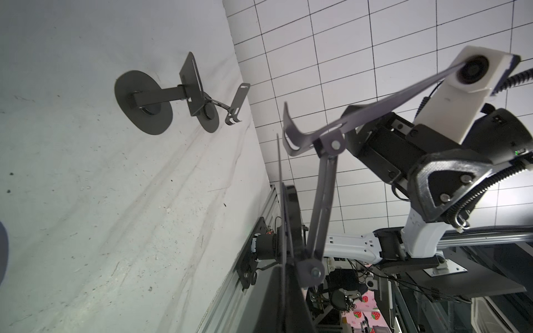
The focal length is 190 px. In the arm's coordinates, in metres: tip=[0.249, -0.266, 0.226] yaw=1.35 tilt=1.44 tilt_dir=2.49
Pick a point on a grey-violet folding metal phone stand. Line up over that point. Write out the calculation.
Grey-violet folding metal phone stand: at (143, 101)
Spot straight below the gripper: (276, 273)
Error right in the image ≈ -0.016 m
Error up in the image ≈ 0.203 m
Image right, in the arm's axes = (cos(yaw), sin(yaw)) = (cos(1.35), sin(1.35)) = (0.219, 0.976)
Image up, in the arm's axes = (-sin(yaw), cos(yaw)) = (-0.976, 0.219)
Move = error right × image right + error up × image up = -0.016 × (0.219, 0.976) + 0.203 × (-0.976, 0.219) = (-0.202, 0.029) m
New position = tip + move = (0.249, -0.266) + (-0.202, 0.029) = (0.047, -0.237) m
Length of the move = √((-0.202)² + 0.029²) = 0.204 m
Lined up before the move (within 0.02 m)? 0.204 ≥ 0.02, so no
